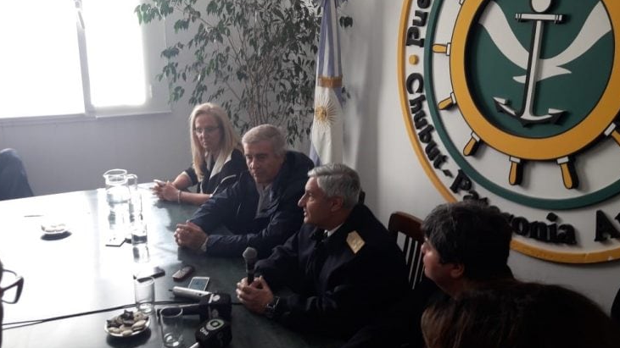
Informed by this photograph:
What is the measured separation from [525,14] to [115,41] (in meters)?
3.17

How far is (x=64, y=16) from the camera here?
3827mm

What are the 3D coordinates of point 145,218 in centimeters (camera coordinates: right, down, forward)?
(-84, 23, 250)

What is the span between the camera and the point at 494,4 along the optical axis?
7.00ft

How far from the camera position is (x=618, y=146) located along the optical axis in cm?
177

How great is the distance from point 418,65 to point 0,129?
3179mm

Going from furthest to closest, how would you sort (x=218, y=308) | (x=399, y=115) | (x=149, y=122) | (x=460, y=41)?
1. (x=149, y=122)
2. (x=399, y=115)
3. (x=460, y=41)
4. (x=218, y=308)

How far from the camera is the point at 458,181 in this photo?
243cm

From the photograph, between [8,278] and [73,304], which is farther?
[73,304]

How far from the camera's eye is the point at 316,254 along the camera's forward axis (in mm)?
1864

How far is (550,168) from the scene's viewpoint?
6.59 feet

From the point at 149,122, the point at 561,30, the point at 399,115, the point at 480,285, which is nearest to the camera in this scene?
the point at 480,285

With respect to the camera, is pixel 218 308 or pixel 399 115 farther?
pixel 399 115

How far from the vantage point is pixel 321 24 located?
3.31 meters

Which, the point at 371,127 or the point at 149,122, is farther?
the point at 149,122

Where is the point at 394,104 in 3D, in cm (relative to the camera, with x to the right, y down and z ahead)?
(50, -41, 289)

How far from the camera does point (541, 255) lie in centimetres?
207

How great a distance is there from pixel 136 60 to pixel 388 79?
2.25 m

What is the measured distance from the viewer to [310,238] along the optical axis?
6.45 feet

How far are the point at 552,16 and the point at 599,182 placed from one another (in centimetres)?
67

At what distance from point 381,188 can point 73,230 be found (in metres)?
1.77

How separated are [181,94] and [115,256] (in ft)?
6.64

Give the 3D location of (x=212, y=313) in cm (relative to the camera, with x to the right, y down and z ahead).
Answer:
(-31, 44, 154)
